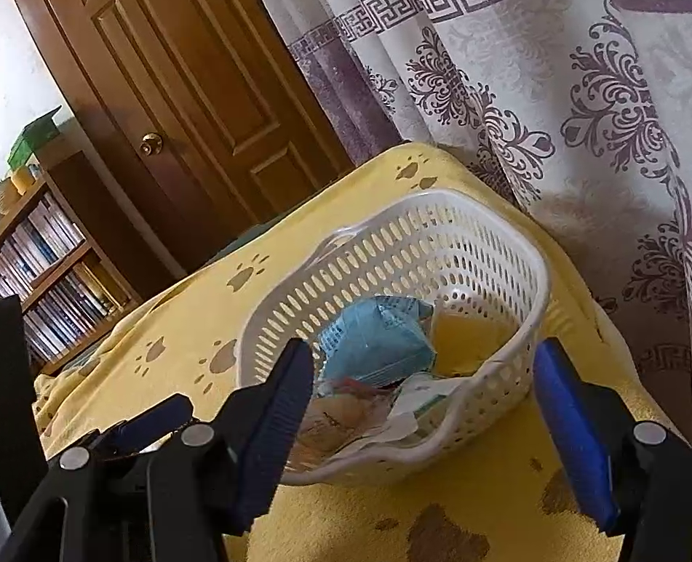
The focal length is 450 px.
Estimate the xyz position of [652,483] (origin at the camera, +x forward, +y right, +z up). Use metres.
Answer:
(0.057, 0.049, -0.036)

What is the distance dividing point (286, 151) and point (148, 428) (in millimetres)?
1284

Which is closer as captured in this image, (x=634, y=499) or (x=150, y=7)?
(x=634, y=499)

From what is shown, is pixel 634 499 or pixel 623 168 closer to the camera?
pixel 634 499

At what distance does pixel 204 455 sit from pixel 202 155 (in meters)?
1.48

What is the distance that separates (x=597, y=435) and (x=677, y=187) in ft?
0.26

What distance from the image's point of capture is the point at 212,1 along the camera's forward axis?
1.16m

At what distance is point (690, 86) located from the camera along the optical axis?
0.227 feet

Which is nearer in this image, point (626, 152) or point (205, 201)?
point (626, 152)

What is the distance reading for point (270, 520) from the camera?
252mm

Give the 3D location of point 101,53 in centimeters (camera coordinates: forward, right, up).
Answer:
(120.1, -86.1, 71.9)

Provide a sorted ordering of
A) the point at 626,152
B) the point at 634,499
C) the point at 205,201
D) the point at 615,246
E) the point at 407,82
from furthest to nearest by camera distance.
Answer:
1. the point at 205,201
2. the point at 407,82
3. the point at 615,246
4. the point at 626,152
5. the point at 634,499

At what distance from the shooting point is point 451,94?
51.7 centimetres

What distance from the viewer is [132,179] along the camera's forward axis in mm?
1435

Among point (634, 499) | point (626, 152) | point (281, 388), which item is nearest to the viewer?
point (634, 499)

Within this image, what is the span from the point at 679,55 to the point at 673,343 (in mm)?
374

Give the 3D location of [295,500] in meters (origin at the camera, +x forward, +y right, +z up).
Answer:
(0.254, -0.035, -0.136)

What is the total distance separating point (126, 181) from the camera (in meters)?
1.44

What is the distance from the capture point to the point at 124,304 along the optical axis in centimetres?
144.3

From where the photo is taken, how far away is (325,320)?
0.31 meters

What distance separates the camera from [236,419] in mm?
90

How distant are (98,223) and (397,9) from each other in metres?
1.24

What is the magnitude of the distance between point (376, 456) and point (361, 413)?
0.137 ft
